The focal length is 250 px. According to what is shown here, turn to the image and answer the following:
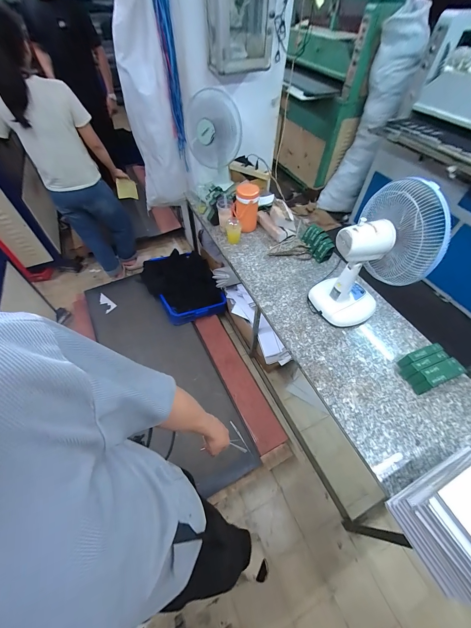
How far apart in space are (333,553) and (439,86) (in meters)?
2.788

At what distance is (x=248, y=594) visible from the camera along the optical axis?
3.726 ft

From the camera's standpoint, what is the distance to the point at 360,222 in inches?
32.61

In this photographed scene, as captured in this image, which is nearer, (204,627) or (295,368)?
(204,627)

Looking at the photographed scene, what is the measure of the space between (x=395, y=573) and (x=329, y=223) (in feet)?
8.578

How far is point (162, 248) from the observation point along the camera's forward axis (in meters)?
2.591

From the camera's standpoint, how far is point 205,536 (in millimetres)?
445

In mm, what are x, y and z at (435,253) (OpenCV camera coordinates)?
(604, -183, 767)

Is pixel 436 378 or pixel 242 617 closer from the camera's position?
pixel 436 378

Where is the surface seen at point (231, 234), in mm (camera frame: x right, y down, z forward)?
(-22, -445, 1420)

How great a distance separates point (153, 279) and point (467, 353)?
236.1cm

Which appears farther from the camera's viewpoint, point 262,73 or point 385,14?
point 385,14

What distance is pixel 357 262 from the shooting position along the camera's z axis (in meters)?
0.918

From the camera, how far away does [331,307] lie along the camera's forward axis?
1.078 m

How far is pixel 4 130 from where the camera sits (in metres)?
1.255

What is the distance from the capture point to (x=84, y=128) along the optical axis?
1422 mm

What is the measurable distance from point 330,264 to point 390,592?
5.047 ft

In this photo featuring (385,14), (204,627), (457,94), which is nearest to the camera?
(204,627)

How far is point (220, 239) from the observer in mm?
1478

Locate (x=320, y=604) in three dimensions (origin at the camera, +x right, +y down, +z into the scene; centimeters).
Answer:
(37.9, 130.2, 113.6)

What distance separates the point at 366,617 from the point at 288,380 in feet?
3.498

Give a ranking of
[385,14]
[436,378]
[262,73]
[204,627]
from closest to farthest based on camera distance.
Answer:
1. [436,378]
2. [204,627]
3. [262,73]
4. [385,14]

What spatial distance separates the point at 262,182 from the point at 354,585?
2256mm
